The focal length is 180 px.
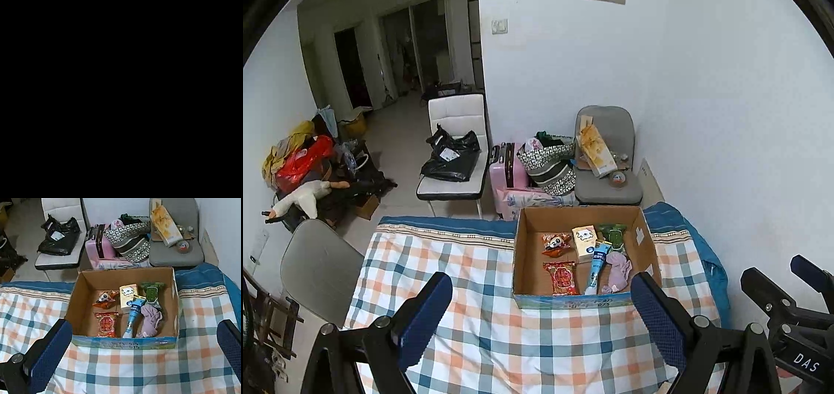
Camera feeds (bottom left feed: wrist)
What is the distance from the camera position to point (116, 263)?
1363 millimetres

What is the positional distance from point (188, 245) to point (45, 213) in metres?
1.310

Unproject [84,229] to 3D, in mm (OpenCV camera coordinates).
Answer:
(-347, -597, 1512)

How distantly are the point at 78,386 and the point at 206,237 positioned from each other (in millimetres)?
1203

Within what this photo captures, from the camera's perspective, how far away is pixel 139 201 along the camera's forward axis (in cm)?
127.9

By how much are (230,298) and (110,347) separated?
45.5 centimetres

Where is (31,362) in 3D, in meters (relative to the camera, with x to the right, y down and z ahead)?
(-0.044, 0.034, 0.073)

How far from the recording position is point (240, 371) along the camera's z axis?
0.240 ft

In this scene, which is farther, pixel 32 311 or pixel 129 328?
pixel 32 311

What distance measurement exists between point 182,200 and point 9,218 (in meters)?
4.027

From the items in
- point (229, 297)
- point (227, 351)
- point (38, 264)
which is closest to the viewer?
point (227, 351)

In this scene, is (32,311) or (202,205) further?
(202,205)

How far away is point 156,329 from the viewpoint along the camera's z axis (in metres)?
0.568

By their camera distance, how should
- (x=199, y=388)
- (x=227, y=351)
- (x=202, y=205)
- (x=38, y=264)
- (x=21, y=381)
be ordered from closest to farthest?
1. (x=21, y=381)
2. (x=227, y=351)
3. (x=199, y=388)
4. (x=202, y=205)
5. (x=38, y=264)

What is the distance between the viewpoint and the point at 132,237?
1.284m

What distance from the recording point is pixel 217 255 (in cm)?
93.7

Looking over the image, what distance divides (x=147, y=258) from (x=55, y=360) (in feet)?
4.165

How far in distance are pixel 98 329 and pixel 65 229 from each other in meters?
1.183

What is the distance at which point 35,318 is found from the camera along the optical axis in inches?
26.46

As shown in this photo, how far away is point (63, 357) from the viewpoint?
0.564 metres

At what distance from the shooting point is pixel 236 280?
70.6cm

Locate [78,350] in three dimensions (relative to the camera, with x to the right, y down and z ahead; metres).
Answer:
(-0.146, 0.190, 0.575)

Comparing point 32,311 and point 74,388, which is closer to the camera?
point 74,388
